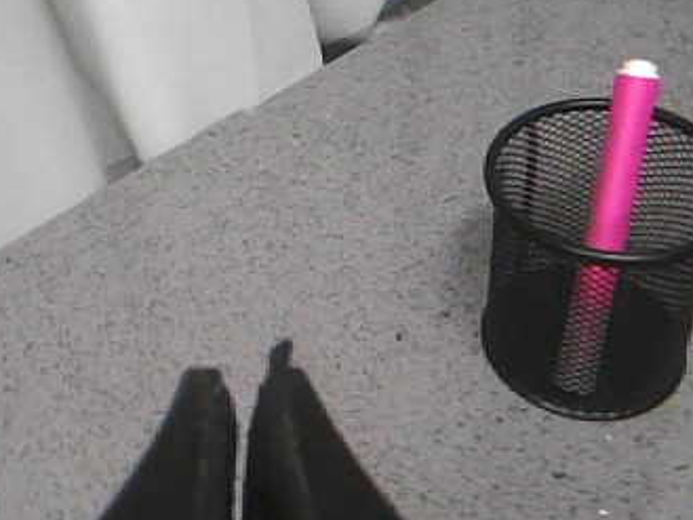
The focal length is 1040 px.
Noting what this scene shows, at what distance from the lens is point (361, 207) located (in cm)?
51.7

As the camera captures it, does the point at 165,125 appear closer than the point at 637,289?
No

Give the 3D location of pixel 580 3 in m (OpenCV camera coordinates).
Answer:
(0.138, -0.153, 0.623)

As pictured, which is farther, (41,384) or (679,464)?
(41,384)

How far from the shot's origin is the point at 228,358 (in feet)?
1.497

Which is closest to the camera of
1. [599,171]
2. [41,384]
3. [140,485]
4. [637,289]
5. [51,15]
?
[140,485]

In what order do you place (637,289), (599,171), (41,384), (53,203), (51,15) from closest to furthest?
(637,289) → (599,171) → (41,384) → (51,15) → (53,203)

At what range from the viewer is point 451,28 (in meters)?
0.613

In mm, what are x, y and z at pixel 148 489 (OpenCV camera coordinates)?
(-16, 19, 86)

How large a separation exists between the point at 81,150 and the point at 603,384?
278 millimetres

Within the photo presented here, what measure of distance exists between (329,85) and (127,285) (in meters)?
0.174

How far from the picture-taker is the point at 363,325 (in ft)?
1.530

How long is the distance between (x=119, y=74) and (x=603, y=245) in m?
0.251

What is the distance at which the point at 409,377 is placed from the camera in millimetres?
446

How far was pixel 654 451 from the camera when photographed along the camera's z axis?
0.419m

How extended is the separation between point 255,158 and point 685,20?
26.2 centimetres

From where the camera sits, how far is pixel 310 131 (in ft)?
1.825

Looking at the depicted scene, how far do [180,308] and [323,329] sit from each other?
0.067 metres

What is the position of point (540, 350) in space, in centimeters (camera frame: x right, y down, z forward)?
(7.4, 3.4, 41.6)

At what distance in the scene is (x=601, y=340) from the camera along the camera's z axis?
39.5cm

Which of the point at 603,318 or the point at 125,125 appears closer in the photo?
the point at 603,318

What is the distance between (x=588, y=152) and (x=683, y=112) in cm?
14.8

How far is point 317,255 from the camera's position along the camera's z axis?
0.495 m
